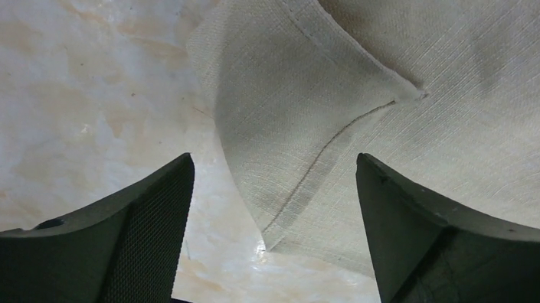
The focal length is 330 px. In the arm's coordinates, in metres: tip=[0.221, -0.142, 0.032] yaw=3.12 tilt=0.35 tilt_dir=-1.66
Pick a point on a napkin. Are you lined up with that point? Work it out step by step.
Napkin: at (305, 149)
Going straight down, the gripper lands at: (274, 139)
Offset right in the image ≈ 0.015 m
Offset up in the image ≈ -0.008 m
Image right, in the arm's axes = (cos(yaw), sin(yaw)) = (cos(3.12), sin(3.12)) = (-1.000, 0.022)
Image up, in the arm's axes = (-sin(yaw), cos(yaw)) = (-0.022, -1.000)
Move = offset right · image right + offset up · image up = 0.015 · (-1.000, 0.022) + (-0.008) · (-0.022, -1.000) = (-0.015, 0.008) m
Target = tip + move = (0.221, -0.142) + (-0.015, 0.008) = (0.206, -0.134) m
Length of the move = √((-0.015)² + 0.008²) = 0.017 m
Lined up (within 0.02 m)? 0.017 < 0.02, so yes
